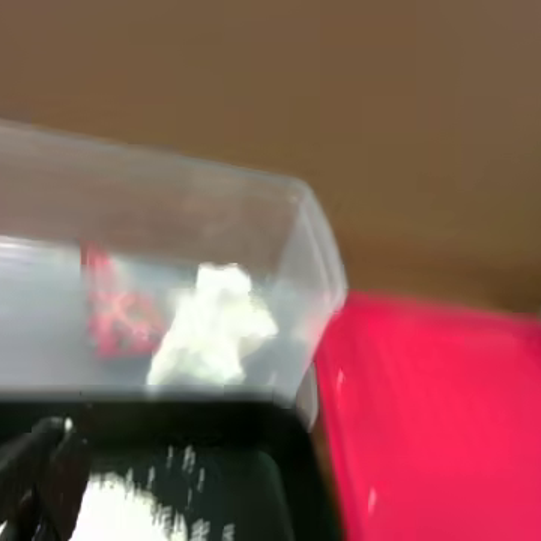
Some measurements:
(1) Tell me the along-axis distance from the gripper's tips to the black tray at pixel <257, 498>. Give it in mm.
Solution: Roughly 117 millimetres ahead of the tips.
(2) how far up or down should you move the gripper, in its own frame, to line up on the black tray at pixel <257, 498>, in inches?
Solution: You'd move 6.3 inches down.
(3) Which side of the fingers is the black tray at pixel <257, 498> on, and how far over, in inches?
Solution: Roughly 1.4 inches to the left.
